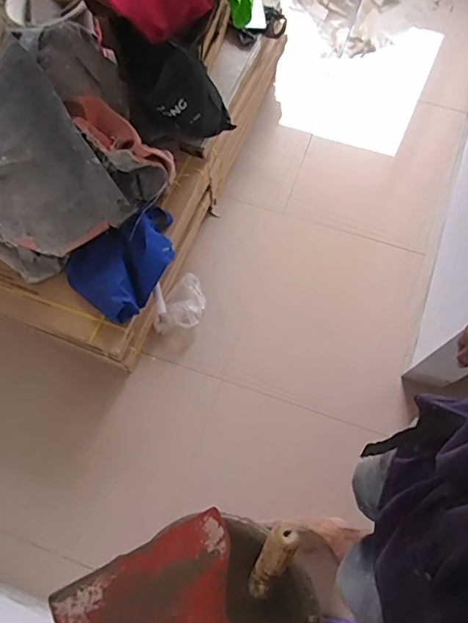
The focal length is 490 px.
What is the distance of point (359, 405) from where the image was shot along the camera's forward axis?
1.44m

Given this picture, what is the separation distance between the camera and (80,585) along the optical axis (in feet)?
1.46

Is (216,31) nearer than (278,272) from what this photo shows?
Yes

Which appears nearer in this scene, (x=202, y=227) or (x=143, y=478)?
(x=143, y=478)

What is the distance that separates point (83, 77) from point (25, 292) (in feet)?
1.82

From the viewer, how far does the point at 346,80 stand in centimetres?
190.4

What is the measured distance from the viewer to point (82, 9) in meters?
1.38

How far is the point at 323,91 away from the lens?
193.5cm

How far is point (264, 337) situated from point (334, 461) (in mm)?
416

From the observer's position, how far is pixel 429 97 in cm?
195.6

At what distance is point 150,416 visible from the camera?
4.814ft

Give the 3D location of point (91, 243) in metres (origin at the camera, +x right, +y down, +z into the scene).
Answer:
(-0.359, -0.171, 1.250)

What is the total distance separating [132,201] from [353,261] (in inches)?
28.13

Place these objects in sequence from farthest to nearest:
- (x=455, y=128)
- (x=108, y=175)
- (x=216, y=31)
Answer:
(x=455, y=128) → (x=216, y=31) → (x=108, y=175)

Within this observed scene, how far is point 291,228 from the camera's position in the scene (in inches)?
63.84

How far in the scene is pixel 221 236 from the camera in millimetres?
1607

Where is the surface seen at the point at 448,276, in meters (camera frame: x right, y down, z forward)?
(0.588, -0.095, 1.339)

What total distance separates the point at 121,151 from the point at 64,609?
953 mm

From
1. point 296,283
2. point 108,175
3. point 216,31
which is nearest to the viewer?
point 108,175

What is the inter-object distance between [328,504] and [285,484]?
0.13m

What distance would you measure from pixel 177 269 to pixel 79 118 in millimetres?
527

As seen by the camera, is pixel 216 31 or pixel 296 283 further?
pixel 296 283

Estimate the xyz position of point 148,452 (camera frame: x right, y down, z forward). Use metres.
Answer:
(-0.251, 0.417, 1.453)
